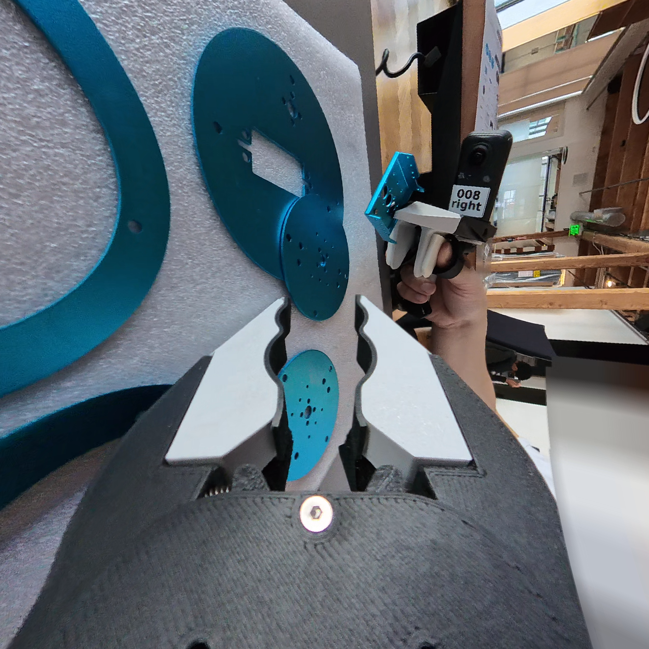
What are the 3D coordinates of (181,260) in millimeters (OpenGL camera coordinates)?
(-54, 24, -103)

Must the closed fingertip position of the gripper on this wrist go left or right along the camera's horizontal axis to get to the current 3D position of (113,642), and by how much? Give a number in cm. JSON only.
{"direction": "left", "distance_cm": 2.8}

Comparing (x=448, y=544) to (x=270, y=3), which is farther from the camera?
(x=270, y=3)

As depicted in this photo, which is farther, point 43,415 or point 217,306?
point 217,306

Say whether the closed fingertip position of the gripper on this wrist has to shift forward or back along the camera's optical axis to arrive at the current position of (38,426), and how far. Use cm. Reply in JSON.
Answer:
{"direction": "back", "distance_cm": 8.3}

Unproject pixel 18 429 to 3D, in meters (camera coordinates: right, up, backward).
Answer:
(-0.076, -0.026, -0.067)

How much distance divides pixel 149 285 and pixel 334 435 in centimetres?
16.6

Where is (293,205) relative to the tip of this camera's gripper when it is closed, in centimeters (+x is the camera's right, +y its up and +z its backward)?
(-1.7, 5.3, -0.1)

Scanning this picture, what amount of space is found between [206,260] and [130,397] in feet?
0.186

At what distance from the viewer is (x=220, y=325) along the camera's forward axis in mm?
119

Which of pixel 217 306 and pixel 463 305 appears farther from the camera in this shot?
pixel 463 305

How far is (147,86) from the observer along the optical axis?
9.1cm

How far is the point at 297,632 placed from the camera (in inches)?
1.50

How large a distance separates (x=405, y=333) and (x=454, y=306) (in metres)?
0.226

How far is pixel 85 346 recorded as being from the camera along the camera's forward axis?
0.078 meters

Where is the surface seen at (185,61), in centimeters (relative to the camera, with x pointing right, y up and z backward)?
(-5.2, 9.8, -10.1)

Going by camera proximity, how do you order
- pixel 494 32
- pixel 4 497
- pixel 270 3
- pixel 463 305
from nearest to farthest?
1. pixel 4 497
2. pixel 270 3
3. pixel 463 305
4. pixel 494 32

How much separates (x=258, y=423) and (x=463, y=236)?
241mm

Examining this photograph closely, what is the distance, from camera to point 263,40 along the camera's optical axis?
13.2cm

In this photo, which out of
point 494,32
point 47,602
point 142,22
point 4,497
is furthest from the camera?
point 494,32

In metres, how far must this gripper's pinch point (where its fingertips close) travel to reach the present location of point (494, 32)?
0.655

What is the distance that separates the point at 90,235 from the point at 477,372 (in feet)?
1.291

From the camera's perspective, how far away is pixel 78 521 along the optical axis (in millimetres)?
53

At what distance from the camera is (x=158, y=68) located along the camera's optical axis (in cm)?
9.4

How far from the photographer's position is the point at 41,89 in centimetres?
7.0

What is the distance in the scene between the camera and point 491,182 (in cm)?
27.9

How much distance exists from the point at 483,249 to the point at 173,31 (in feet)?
2.667
